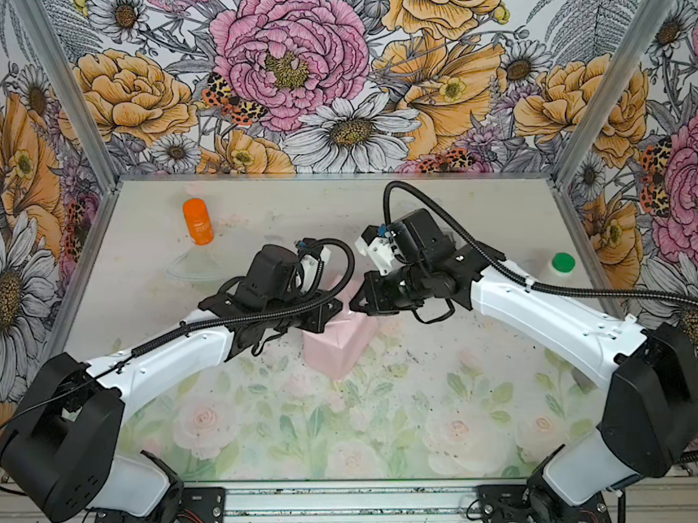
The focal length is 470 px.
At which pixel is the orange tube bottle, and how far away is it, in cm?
(199, 217), 105.5 cm
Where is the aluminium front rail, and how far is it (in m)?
(695, 511), 0.766 m
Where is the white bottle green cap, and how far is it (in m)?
(562, 263), 0.954 m
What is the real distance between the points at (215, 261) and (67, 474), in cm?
66.3
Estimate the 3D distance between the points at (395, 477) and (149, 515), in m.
0.389
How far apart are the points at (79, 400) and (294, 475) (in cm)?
44.3
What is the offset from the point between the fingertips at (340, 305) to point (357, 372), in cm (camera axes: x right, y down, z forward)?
3.6, 13.8, 6.0
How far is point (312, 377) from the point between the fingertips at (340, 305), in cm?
16.1
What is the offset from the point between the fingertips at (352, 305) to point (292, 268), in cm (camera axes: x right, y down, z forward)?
-9.7, -7.8, -14.1
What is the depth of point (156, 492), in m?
0.627
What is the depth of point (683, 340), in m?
0.459
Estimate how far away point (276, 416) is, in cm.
85.1
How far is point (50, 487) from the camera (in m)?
0.423
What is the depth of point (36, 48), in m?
0.964
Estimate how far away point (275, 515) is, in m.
0.765
